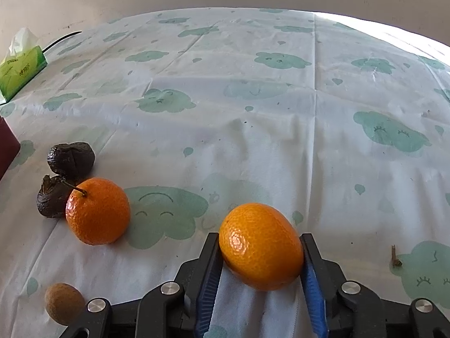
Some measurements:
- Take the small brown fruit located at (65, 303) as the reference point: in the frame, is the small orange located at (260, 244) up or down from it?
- Up
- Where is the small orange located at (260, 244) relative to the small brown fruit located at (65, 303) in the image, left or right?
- Right
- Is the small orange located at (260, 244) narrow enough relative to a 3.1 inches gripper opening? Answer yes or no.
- Yes
